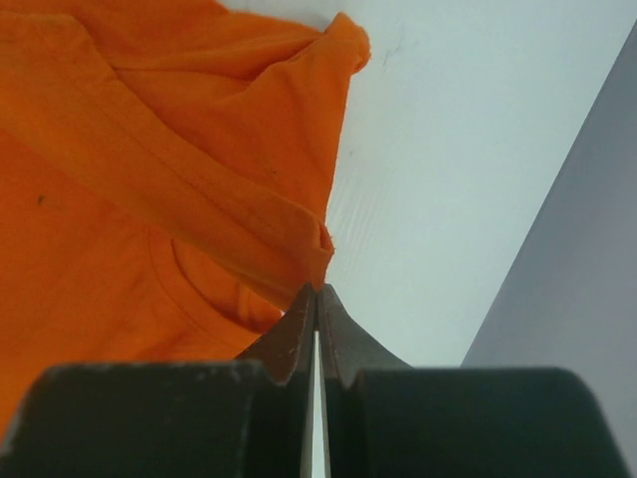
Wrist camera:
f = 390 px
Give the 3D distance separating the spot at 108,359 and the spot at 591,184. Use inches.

16.4 inches

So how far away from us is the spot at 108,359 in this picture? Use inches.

Approximately 9.9 inches.

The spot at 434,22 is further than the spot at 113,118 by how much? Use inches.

The spot at 434,22 is farther by 2.4 inches.

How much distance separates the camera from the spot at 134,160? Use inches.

The depth is 7.9 inches.

